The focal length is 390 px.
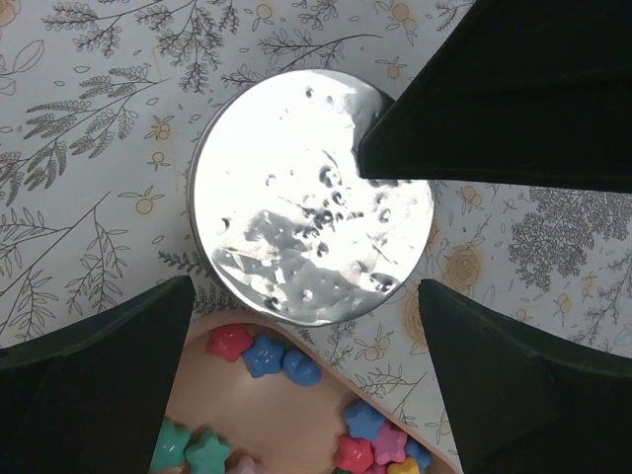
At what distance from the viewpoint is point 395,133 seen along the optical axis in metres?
0.116

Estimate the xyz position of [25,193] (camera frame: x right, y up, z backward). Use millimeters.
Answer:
(-140, 24, -189)

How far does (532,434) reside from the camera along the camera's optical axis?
2.92 inches

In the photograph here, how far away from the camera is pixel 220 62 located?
22.0 centimetres

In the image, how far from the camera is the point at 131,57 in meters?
0.206

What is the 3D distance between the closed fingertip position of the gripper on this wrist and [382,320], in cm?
11.3

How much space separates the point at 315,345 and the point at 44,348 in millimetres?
169

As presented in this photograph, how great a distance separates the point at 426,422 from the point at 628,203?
24.8 cm

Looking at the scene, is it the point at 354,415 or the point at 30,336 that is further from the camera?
the point at 354,415

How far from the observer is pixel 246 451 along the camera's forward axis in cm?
21.2

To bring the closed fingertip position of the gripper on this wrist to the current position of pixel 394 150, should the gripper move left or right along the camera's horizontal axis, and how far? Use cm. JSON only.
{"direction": "right", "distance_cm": 2.8}

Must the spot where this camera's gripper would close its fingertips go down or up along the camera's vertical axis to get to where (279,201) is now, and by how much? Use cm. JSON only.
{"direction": "up", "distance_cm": 3.0}

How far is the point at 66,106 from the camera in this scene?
0.196m

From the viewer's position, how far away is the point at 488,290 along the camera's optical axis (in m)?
0.272

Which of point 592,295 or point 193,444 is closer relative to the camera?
point 193,444

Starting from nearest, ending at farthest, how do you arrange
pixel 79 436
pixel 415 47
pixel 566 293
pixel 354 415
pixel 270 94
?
pixel 79 436, pixel 270 94, pixel 354 415, pixel 415 47, pixel 566 293

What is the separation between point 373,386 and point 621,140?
19.8 cm

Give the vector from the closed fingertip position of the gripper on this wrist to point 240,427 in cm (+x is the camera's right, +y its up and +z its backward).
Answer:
(-3.6, -8.5, -6.2)

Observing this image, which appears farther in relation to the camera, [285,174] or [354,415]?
[354,415]

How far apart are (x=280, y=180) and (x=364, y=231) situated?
0.033m

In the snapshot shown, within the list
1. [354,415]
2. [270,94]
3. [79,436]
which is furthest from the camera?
[354,415]

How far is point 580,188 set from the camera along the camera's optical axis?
88mm

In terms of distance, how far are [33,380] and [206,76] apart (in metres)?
0.192

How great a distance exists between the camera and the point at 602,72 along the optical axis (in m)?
0.080

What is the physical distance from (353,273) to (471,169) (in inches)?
1.93

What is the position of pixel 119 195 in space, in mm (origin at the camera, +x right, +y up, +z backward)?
(-99, 24, -202)

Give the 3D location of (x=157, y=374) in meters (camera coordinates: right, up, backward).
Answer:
(-0.046, -0.041, -0.118)
